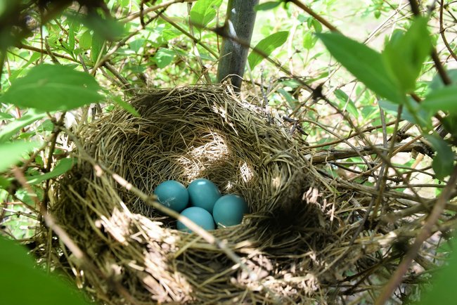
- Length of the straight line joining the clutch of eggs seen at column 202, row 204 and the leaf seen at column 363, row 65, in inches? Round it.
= 9
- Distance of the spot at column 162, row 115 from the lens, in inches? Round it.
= 17
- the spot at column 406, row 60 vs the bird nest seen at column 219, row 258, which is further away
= bird nest seen at column 219, row 258
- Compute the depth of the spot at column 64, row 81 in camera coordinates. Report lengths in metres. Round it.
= 0.26
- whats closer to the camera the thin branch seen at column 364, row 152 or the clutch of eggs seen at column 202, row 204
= thin branch
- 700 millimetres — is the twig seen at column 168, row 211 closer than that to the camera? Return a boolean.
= True
